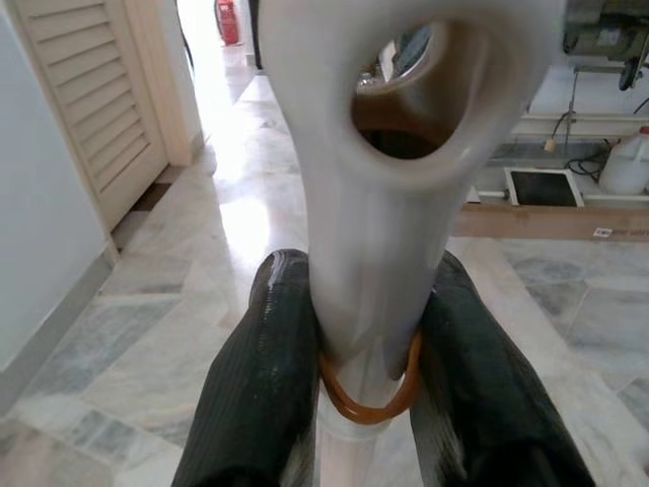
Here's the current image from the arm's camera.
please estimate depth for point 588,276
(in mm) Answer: 1199mm
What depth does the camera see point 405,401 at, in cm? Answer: 7.5cm
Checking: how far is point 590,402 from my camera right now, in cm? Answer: 88.6cm
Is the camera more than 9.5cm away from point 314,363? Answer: No
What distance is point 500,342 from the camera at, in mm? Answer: 66mm
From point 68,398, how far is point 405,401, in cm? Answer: 106.8cm
